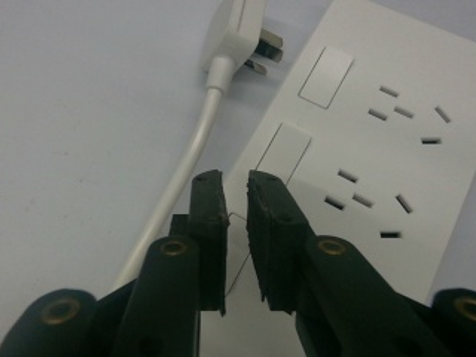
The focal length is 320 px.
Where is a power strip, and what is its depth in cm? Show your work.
Position in the image: (372, 136)
Endpoints: (259, 126), (462, 204)
Size in pixels = √((462 - 259)² + (204 - 126)²) = 217 px
Physical size ≈ 8.4 cm
Depth = focal length · physical size / size in pixels = 320 · 8.4 / 217 = 12.4 cm
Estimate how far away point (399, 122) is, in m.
0.13
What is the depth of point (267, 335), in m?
0.11
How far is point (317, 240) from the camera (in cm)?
7.3
